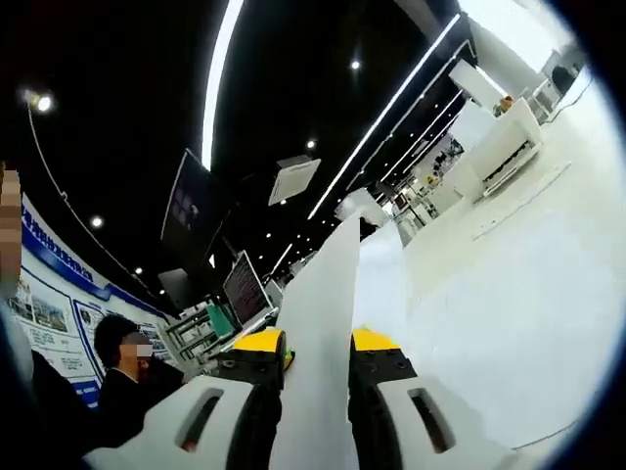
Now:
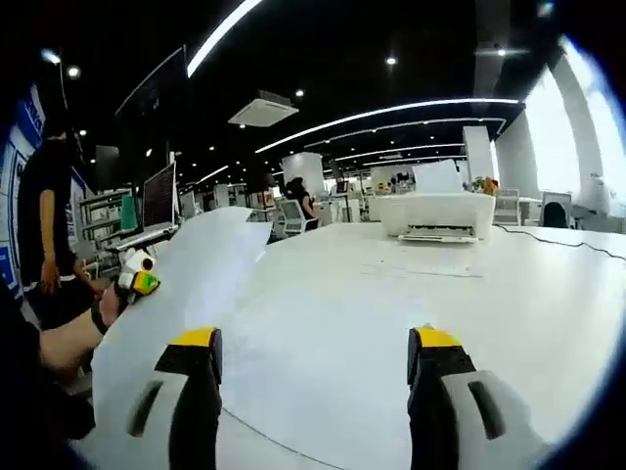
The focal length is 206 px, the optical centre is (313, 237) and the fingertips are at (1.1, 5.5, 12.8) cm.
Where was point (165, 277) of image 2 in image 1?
[298, 348]
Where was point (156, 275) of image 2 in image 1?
[289, 347]
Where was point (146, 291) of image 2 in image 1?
[286, 365]
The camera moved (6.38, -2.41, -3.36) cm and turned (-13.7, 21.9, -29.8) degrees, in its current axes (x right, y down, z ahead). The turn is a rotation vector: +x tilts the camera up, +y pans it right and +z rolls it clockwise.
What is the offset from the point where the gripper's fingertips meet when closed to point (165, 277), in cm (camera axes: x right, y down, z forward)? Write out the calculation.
Match in image 1: (298, 348)
Lens distortion: too large to triangulate
Depth by eye ≈ 20.1 cm
Right of the camera ≈ -18.1 cm
Down from the camera ≈ 4.9 cm
From the fingertips = (right, down, depth) - fingertips = (-18.1, 4.9, 20.1) - (1.1, 5.5, 12.8) = (-19.2, -0.6, 7.3) cm
Would closing now pinch that exact spot? no
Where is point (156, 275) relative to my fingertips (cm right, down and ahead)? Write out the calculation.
Match in image 1: (289, 347)
Lens distortion: too large to triangulate
Depth by eye ≈ 21.5 cm
Right of the camera ≈ -21.2 cm
Down from the camera ≈ 5.1 cm
From the fingertips = (right, down, depth) - fingertips = (-21.2, 5.1, 21.5) - (1.1, 5.5, 12.8) = (-22.3, -0.4, 8.7) cm
Would closing now pinch that exact spot? no
